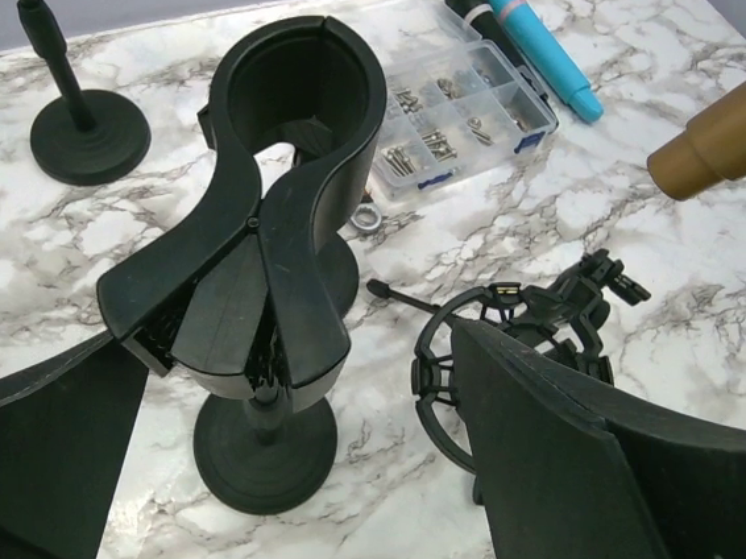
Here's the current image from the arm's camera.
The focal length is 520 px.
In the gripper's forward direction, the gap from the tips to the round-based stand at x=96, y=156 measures 308mm.
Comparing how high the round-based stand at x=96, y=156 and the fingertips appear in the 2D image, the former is higher.
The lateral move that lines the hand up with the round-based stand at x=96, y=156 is 210mm to the left.
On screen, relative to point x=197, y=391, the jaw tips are higher.
